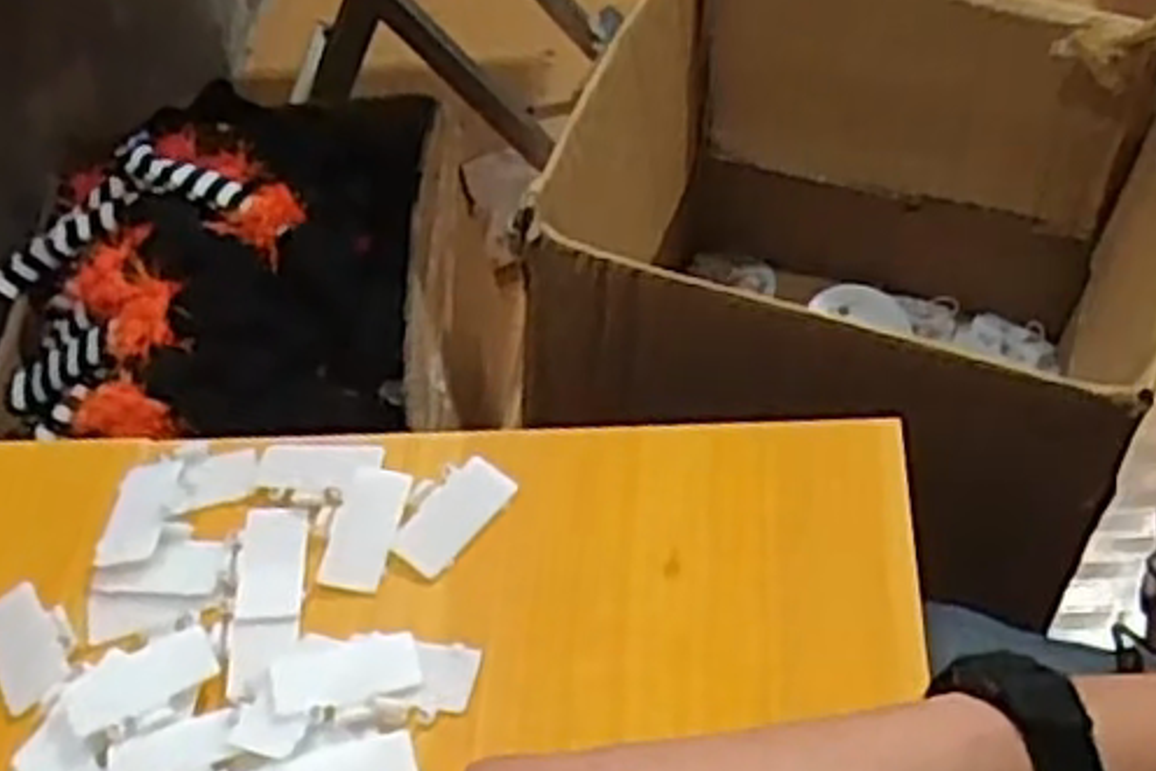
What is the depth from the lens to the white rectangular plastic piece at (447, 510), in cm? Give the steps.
Opposite edges: (497, 466), (405, 566)
True size across the view ≈ 5.0 cm
Apparent size = √((497 - 405)² + (566 - 466)²) = 136 px
Focal length ≈ 1350 px
Distance from the camera = focal length · true size / apparent size = 1350 · 5.0 / 136 = 49.6 cm
